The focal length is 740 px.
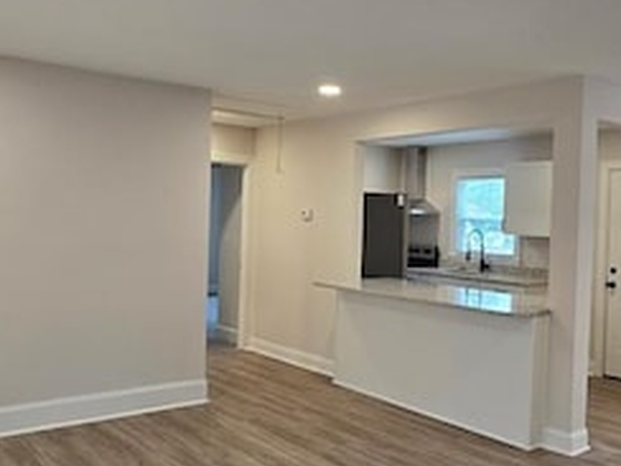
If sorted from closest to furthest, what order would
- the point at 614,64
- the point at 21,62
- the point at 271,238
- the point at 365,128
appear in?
1. the point at 614,64
2. the point at 21,62
3. the point at 365,128
4. the point at 271,238

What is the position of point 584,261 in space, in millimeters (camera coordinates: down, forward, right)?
(168, 4295, 1671)

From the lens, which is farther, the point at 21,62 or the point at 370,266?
the point at 370,266

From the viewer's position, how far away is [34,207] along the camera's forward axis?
4953 millimetres

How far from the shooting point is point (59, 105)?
501cm

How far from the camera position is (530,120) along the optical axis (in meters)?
4.61

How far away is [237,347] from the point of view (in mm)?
7769

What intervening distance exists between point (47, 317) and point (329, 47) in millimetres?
2540

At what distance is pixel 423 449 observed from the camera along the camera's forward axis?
4394 millimetres

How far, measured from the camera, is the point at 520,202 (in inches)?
253

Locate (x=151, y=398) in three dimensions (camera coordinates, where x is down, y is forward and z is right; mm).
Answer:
(1164, 5379, -1080)

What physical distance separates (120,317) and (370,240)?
268cm

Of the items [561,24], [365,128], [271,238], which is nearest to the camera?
[561,24]

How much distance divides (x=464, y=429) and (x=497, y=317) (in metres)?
0.82

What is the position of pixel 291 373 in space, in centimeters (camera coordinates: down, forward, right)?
(124, 660, -14)

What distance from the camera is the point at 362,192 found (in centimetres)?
632

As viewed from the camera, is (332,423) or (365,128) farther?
(365,128)

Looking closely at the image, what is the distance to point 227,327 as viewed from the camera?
8.27 meters

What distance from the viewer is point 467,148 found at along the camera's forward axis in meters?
7.39

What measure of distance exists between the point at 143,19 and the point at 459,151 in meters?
4.44

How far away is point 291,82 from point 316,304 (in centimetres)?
237

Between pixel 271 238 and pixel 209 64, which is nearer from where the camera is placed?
pixel 209 64

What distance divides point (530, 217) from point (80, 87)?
3.70 m
